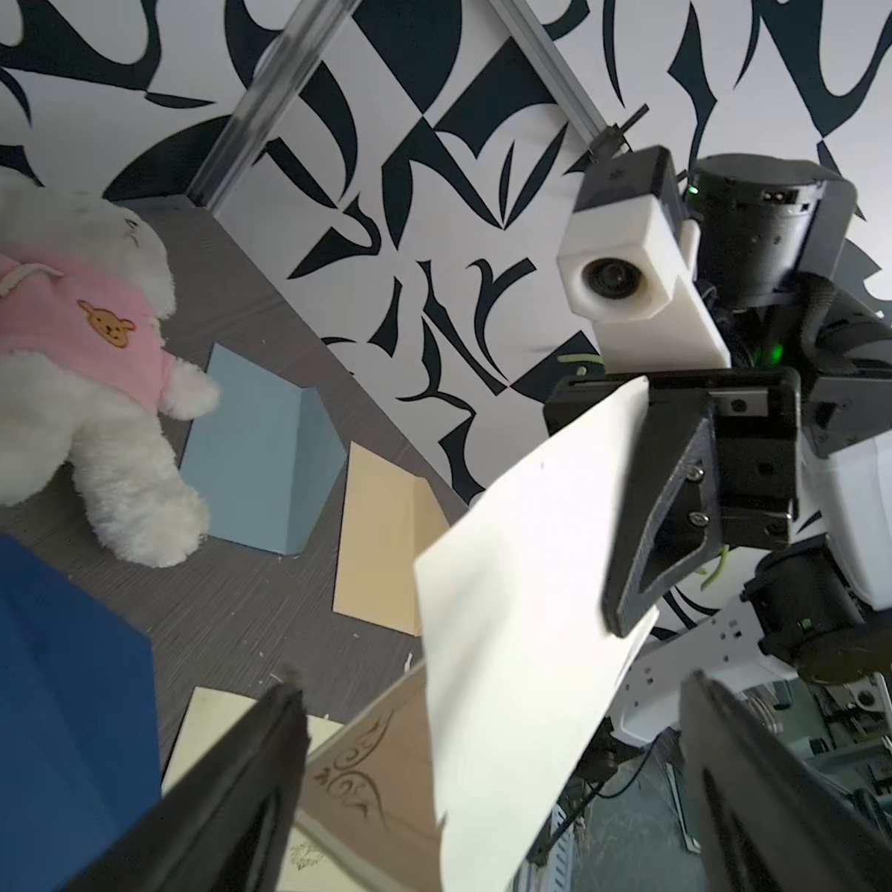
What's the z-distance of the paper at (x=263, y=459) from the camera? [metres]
Approximately 0.536 metres.
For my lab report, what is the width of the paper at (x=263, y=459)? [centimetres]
Approximately 16.0 centimetres.
